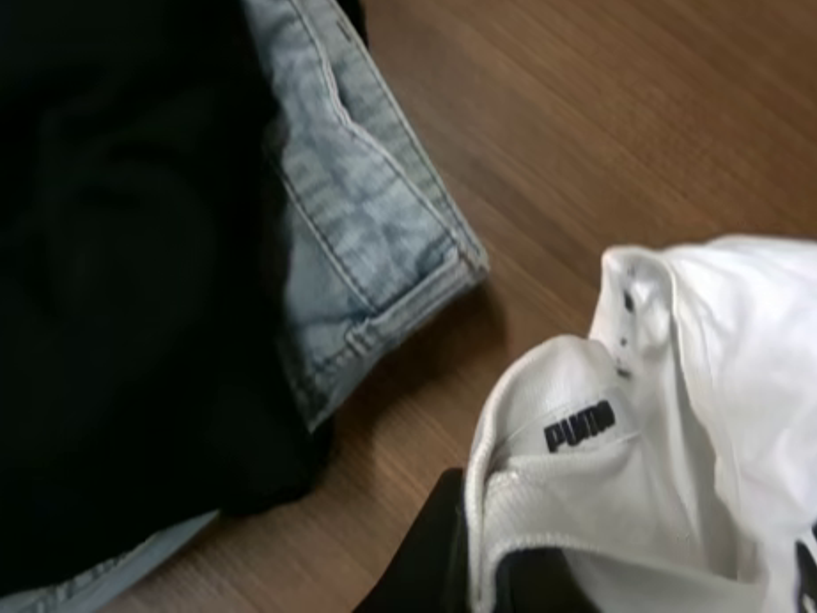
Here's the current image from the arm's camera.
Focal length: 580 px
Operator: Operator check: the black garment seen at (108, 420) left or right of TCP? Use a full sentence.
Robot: To line up with the black garment seen at (108, 420), the gripper must shift left.
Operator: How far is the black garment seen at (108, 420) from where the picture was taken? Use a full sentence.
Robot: As far as I can tell, the black garment seen at (108, 420) is 15.2 centimetres from the camera.
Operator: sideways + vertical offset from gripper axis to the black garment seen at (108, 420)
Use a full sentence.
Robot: The alignment correction needed for the black garment seen at (108, 420) in the tool frame is 10.0 centimetres to the left and 2.5 centimetres down.
